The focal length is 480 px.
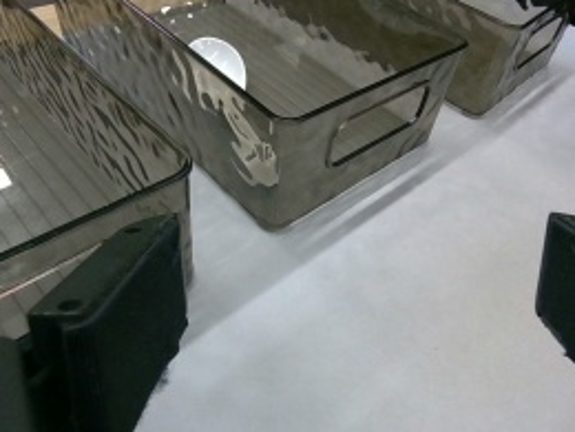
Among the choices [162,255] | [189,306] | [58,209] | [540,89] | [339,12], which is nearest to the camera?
[162,255]

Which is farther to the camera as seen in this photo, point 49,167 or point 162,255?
point 49,167

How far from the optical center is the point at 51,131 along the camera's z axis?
303 millimetres

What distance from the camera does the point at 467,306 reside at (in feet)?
0.801

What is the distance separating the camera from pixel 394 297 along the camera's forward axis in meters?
0.244

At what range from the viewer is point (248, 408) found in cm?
20.1

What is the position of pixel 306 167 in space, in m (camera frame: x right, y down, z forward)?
(0.010, -0.024, 0.241)

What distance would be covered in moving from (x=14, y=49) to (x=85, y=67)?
0.117 meters

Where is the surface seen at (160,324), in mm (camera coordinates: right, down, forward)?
(-22, 19, 88)

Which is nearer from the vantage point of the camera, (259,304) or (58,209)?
(259,304)

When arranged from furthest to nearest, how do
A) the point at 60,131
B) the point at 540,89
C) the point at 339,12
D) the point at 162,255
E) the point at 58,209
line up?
1. the point at 540,89
2. the point at 339,12
3. the point at 60,131
4. the point at 58,209
5. the point at 162,255

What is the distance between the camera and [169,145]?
196 millimetres

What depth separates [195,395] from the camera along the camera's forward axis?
204mm

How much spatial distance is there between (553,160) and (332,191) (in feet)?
0.591

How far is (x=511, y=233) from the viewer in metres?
0.282

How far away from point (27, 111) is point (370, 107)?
0.713 feet

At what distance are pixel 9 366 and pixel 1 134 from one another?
28.0cm

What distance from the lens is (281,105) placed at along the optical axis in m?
0.346

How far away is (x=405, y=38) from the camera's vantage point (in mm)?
316

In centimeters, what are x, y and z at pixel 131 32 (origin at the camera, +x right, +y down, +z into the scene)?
(-8.9, -10.6, 28.2)

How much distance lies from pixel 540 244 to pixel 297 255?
0.149 metres

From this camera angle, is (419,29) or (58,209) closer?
(58,209)
